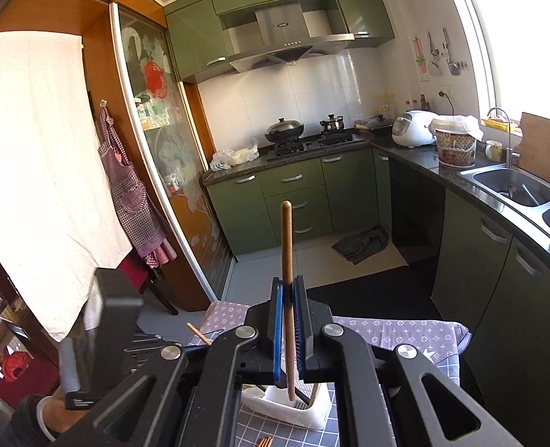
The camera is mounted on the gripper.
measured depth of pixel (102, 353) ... 11.4 cm
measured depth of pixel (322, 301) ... 143.6 cm
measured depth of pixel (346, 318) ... 47.2 cm
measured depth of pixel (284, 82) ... 183.9 cm
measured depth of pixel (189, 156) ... 161.5 cm
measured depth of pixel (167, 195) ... 124.9 cm
